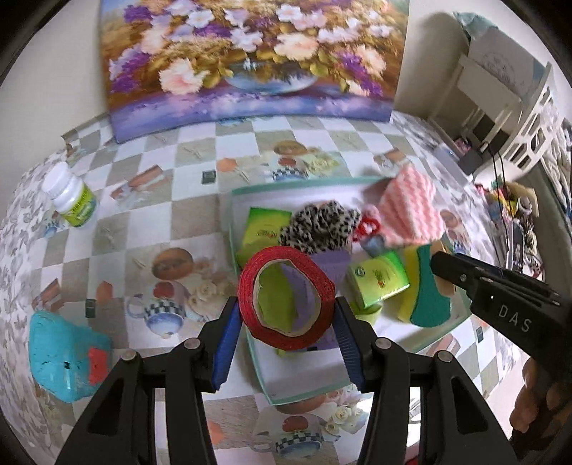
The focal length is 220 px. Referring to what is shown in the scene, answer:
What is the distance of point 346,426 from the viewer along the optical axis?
172 mm

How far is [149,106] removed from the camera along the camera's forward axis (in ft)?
0.900

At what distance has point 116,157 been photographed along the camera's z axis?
11.33 inches

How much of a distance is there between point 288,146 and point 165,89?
246 millimetres

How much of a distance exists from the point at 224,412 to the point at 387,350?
19.0cm

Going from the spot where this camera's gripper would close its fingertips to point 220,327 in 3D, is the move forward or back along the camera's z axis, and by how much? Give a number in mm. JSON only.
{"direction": "back", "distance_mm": 44}

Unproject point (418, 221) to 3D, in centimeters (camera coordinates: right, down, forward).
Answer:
(16.3, -2.9, 23.1)

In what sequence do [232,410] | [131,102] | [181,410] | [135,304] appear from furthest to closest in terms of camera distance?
[131,102] → [135,304] → [232,410] → [181,410]

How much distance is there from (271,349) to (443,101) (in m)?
0.783

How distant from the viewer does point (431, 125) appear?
19.05 inches

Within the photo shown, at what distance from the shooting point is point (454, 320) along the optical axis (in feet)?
0.758

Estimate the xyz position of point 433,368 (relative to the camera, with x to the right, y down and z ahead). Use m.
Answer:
(0.055, 0.046, 0.058)

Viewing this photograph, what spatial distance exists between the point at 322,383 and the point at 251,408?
0.077m

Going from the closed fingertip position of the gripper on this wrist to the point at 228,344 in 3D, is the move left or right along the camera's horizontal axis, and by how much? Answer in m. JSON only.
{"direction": "left", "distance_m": 0.024}

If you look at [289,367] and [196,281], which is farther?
[196,281]

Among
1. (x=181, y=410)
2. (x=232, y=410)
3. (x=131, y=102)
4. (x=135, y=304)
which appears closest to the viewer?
(x=181, y=410)

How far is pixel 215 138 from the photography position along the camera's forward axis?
0.318 m

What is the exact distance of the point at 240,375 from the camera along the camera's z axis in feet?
0.618

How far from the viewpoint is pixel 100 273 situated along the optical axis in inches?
8.11

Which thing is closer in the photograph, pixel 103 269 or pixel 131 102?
pixel 103 269

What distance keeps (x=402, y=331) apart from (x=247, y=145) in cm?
34.2

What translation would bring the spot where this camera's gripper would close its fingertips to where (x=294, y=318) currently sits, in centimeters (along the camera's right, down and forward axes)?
(0.9, 3.7, 7.6)

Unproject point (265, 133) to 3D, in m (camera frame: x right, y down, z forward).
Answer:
(-0.034, -0.189, 0.335)

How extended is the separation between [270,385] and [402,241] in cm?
22.0

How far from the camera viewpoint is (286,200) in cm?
27.5

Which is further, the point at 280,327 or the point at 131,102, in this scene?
the point at 131,102

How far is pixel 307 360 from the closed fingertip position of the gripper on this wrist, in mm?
109
